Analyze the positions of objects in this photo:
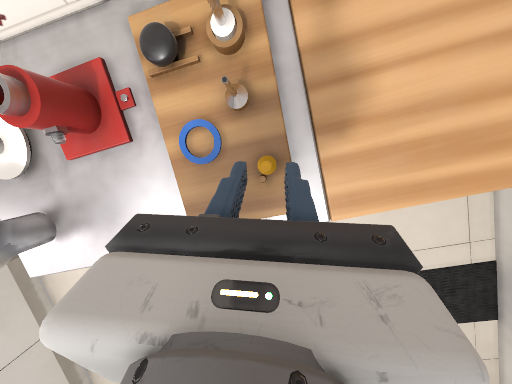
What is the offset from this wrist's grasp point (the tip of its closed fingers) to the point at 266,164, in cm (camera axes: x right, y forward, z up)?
(0.3, 4.1, 1.3)

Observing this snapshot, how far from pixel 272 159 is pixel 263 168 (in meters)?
0.027

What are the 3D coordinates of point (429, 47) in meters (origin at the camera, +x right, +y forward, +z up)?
(0.192, 0.204, 0.160)

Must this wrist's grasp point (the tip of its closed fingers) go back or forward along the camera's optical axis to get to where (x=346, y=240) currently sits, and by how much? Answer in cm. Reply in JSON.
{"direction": "back", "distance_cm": 9.5}

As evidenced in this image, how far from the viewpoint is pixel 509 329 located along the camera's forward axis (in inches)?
41.84

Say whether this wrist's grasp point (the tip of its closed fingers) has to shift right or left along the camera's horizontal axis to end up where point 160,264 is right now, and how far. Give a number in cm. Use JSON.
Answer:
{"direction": "left", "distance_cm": 4.0}

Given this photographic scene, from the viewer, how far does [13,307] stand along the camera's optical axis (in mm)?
1262

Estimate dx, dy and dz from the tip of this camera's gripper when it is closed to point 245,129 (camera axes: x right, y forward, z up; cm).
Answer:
(-2.2, 6.9, 6.1)

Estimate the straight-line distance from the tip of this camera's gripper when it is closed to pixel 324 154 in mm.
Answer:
114

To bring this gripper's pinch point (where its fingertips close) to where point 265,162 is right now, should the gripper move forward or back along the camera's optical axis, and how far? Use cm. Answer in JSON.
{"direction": "forward", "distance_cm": 4.1}

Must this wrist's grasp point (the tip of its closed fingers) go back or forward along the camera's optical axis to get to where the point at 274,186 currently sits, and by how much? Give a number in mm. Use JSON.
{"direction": "forward", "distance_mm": 79}

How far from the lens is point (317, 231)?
0.072 metres

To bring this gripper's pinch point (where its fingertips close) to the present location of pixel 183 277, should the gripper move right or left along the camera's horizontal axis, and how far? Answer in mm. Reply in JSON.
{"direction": "left", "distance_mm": 31}

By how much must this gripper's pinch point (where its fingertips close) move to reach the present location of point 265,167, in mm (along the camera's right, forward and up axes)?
(2, 42, 9)

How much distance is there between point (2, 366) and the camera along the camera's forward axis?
1.167 m

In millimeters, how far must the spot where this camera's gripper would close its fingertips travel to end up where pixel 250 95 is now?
117

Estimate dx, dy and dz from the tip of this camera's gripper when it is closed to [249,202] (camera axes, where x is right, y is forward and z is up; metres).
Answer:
(-0.018, 0.087, -0.032)

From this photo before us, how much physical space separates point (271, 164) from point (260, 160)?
0.079 ft

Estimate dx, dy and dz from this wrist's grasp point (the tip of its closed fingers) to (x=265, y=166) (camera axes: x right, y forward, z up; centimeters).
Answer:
(0.2, 4.2, 1.0)
